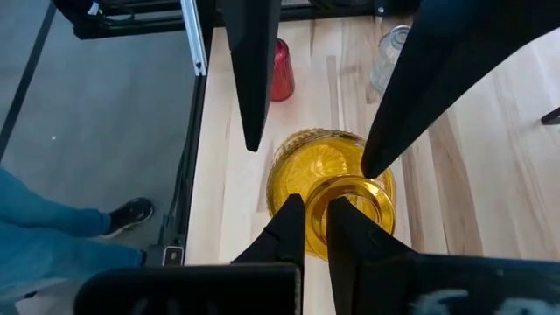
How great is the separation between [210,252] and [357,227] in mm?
374

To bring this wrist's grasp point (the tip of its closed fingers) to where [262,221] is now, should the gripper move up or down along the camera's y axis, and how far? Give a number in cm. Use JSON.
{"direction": "down", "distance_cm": 7.5}

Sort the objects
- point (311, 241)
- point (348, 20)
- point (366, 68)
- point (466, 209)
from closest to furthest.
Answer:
point (311, 241), point (466, 209), point (366, 68), point (348, 20)

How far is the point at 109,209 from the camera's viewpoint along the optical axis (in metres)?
1.334

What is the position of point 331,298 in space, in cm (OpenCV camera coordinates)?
(5.9, 18.4, 36.8)

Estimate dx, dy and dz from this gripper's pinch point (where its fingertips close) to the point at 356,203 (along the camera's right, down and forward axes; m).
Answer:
(0.016, -0.001, -0.004)

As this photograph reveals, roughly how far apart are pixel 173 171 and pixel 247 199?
105.3 cm

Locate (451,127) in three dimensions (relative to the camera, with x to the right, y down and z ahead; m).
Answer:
(0.250, -0.045, 0.424)

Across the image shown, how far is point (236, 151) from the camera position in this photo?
45.4 cm

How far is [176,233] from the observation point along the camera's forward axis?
1.342ft

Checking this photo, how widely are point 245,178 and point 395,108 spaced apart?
0.364m

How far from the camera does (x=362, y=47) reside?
0.492 m

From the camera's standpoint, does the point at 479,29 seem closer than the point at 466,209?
Yes

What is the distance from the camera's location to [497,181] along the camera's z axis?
390 millimetres

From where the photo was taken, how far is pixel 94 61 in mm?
1663

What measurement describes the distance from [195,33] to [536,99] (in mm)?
552

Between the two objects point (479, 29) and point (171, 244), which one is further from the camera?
point (171, 244)

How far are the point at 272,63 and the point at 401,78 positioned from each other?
4.2cm

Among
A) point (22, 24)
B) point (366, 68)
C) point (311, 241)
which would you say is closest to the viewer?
point (311, 241)

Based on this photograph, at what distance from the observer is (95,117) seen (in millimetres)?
1525

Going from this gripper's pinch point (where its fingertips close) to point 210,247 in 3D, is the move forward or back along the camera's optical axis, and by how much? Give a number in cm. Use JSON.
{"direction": "forward", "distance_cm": 30.0}

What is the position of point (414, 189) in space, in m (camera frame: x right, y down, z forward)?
(0.183, 0.046, 0.401)

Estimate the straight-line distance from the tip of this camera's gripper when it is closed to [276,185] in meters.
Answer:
0.029

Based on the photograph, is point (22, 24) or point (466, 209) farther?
point (22, 24)

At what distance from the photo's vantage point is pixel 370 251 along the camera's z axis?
0.063 meters

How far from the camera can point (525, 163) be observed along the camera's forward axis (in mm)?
394
